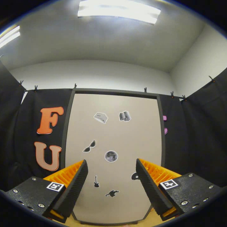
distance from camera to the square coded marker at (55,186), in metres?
Looks like 0.057 metres.
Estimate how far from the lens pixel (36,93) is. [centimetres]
I'd say 107.4 centimetres.
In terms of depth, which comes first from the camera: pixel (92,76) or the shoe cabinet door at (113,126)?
The shoe cabinet door at (113,126) is in front.
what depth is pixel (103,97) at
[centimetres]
Approximately 41.7 centimetres.
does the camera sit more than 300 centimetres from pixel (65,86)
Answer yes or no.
no
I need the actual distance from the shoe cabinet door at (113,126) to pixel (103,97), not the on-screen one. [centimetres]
About 14.5 centimetres apart.
